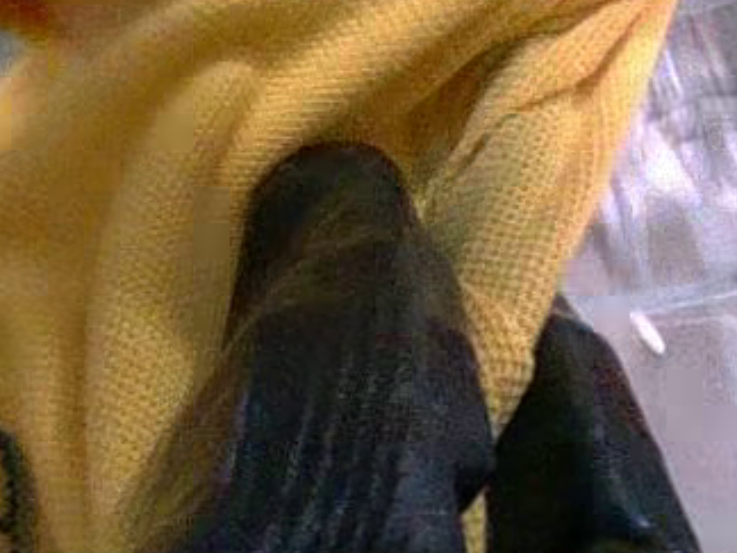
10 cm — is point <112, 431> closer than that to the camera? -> yes
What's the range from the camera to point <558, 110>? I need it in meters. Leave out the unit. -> 0.086
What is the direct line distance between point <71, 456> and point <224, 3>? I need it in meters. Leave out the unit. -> 0.047
